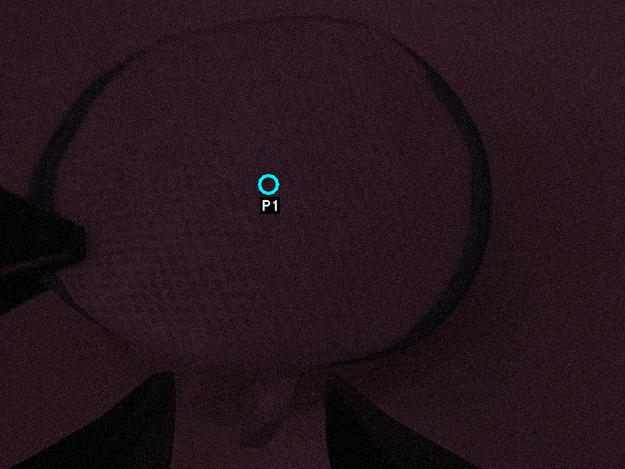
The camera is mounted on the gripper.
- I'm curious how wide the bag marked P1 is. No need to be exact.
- 0.16 meters
